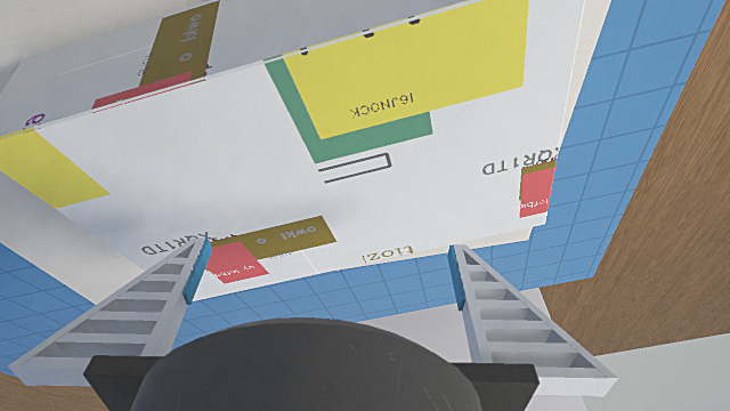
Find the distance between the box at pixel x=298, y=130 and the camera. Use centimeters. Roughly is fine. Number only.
15
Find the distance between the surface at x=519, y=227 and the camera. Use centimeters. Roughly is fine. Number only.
22
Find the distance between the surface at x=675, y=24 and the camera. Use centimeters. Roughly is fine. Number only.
19
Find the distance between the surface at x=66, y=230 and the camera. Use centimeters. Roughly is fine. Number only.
26
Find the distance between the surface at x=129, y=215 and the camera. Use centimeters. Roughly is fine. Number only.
18
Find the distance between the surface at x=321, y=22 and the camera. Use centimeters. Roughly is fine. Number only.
13
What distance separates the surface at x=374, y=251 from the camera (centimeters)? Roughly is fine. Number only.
22
